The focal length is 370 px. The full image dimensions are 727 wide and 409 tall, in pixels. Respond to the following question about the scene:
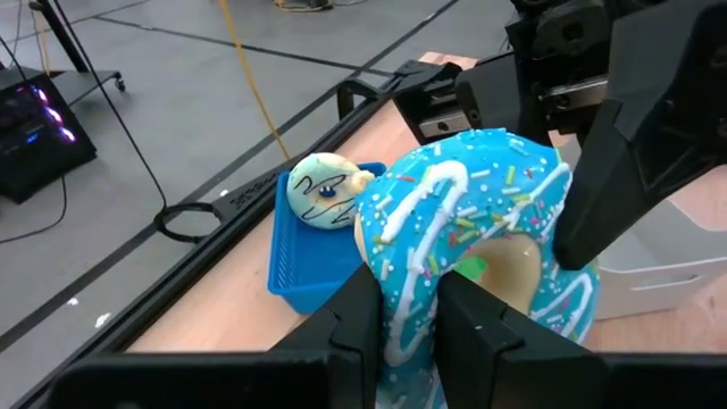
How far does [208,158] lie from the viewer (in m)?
1.961

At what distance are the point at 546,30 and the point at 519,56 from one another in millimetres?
13

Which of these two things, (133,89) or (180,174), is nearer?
(180,174)

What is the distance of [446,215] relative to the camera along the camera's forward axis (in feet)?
0.278

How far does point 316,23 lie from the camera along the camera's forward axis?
353.2cm

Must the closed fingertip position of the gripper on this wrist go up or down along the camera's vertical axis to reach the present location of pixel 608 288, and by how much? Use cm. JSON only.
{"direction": "down", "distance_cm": 4.1}

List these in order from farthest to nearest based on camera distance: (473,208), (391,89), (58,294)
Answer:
(58,294)
(391,89)
(473,208)

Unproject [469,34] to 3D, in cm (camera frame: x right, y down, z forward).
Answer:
(89.7, -150.9, 317.9)

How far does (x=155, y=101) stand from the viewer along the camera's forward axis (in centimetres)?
247.5

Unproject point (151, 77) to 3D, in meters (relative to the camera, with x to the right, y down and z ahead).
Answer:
(-1.623, -0.985, 2.755)

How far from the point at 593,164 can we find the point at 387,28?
362.3cm

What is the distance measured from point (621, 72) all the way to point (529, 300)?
0.075 m

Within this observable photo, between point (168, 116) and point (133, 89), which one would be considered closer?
point (168, 116)

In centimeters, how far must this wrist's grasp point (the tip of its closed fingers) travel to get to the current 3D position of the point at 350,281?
2.5

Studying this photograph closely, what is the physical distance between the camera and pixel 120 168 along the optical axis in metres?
1.926

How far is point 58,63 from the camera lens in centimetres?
266.4

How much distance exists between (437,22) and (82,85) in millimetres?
2910

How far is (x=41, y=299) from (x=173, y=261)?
0.464 m

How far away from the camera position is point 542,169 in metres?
0.094

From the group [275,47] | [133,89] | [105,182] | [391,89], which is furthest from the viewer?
[275,47]

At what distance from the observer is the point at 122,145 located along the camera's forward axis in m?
2.084

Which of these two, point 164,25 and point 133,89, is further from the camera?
point 164,25

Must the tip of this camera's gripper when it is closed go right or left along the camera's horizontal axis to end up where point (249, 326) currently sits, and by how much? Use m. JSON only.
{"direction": "left", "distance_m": 0.113}

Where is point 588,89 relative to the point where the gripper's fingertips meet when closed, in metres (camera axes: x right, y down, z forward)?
(0.077, -0.066, 0.033)

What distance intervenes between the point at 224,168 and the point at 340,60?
1.452 m

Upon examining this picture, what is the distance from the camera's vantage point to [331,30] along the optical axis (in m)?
3.382

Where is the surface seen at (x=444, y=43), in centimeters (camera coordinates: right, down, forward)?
(65.1, -136.9, 304.9)
